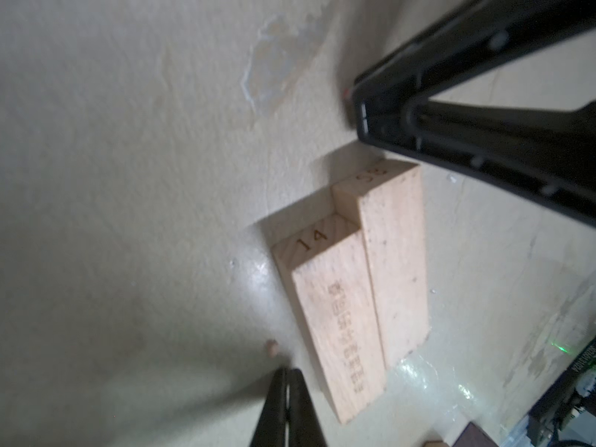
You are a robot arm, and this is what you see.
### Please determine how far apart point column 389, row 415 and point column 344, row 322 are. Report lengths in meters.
~0.103 meters

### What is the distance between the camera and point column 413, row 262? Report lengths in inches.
~3.6 inches

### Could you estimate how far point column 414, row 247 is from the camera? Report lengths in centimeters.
~8.8 centimeters

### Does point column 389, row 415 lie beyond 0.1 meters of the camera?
Yes

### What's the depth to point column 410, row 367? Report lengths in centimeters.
~14.1 centimeters

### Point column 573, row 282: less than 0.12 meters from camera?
No

